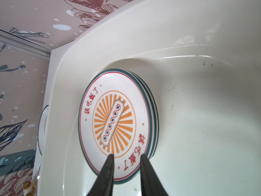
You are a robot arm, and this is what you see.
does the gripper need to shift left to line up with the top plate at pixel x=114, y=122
Yep
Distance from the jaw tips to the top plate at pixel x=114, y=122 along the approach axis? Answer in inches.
3.8 in
